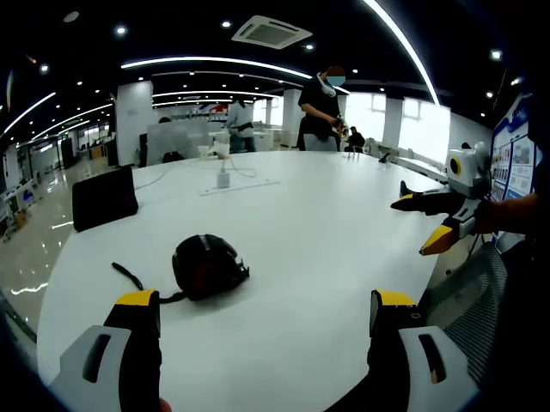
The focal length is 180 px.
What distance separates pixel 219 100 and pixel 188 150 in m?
5.948

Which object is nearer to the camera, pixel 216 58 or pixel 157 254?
pixel 157 254

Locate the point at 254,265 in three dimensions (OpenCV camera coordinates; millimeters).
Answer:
(-25, 97, 300)

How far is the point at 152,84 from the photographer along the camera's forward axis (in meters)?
3.821

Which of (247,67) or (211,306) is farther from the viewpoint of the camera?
(247,67)

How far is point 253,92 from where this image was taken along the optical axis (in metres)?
5.817

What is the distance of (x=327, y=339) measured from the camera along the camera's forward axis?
179 mm

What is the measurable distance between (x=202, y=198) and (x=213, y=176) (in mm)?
231

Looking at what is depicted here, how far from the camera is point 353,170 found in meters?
1.017

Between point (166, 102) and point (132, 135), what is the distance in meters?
2.125

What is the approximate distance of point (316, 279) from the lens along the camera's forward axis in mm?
276

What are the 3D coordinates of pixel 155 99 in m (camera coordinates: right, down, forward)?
(-4.089, -3.927, 4.626)

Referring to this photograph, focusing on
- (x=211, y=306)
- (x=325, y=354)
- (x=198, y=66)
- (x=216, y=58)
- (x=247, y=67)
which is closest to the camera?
(x=325, y=354)

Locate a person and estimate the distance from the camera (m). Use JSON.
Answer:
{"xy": [322, 107], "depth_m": 1.452}

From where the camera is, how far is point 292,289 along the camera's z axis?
0.257m

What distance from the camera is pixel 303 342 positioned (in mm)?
179

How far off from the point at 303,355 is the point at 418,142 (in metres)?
5.643

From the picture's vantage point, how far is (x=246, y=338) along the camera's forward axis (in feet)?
0.595
